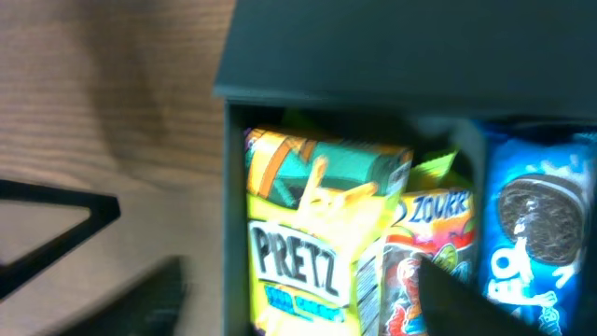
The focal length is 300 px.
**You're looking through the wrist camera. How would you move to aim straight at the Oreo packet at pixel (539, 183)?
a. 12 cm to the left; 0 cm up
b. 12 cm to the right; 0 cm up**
b. 12 cm to the right; 0 cm up

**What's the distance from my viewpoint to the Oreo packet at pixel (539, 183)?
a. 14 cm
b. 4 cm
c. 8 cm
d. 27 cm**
a. 14 cm

